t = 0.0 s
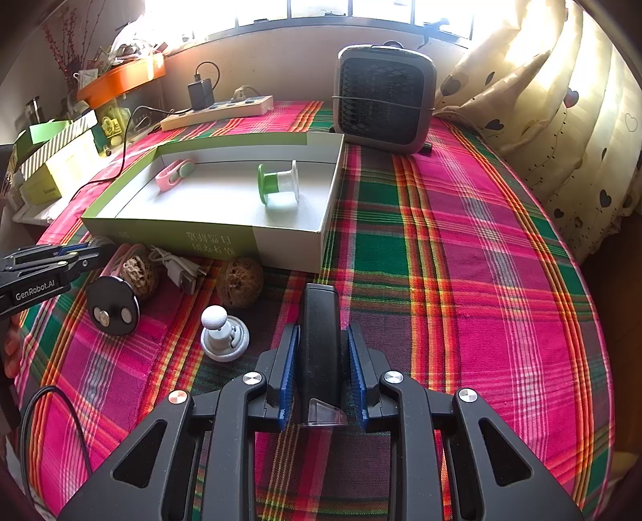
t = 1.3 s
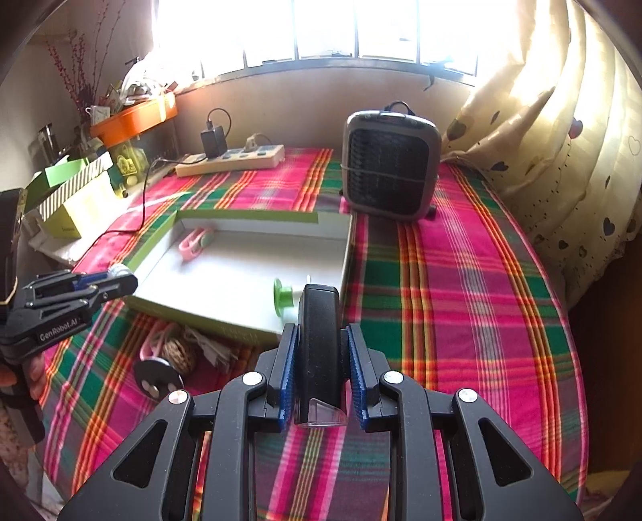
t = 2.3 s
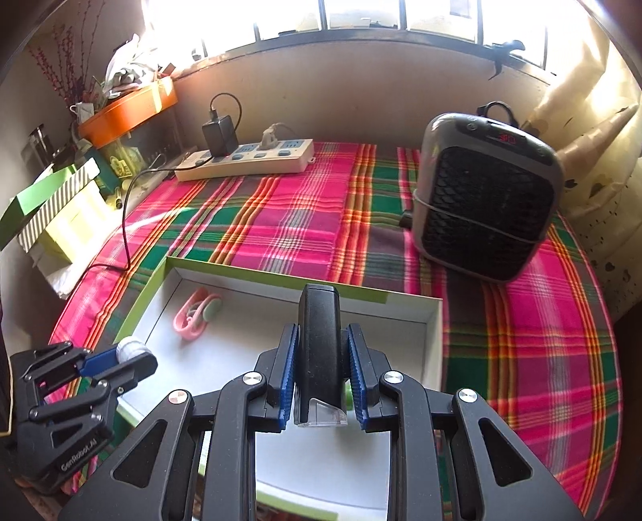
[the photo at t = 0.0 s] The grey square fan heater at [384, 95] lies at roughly 21 centimetres from the camera.
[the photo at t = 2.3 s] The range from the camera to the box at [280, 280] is 18 centimetres.
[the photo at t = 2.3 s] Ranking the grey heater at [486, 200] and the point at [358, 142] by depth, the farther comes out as the point at [358, 142].
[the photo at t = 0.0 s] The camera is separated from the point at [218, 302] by 14 centimetres.
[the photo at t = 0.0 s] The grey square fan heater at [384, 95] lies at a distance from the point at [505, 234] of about 19 centimetres.
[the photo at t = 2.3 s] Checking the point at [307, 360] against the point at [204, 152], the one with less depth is the point at [307, 360].
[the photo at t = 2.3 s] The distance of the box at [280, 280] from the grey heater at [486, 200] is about 16 centimetres.
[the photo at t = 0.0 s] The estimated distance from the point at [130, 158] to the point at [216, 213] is 33 centimetres.
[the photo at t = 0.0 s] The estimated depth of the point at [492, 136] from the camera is 39 centimetres.
